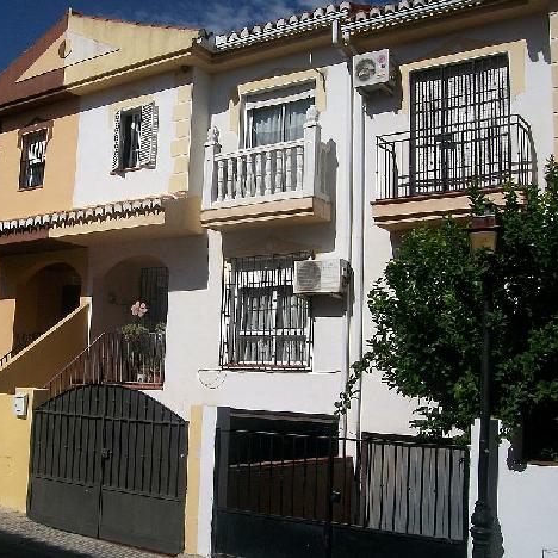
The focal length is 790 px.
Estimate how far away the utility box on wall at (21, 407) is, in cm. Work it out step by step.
Edge pixels: (20, 394), (19, 417)
Real size ≈ 35.4 cm
Size in pixels = √((20 − 19)² + (417 − 394)²) = 23 px
Distance from the camera = focal length × real size / size in pixels = 790 × 35.4 / 23 = 1215.9 cm
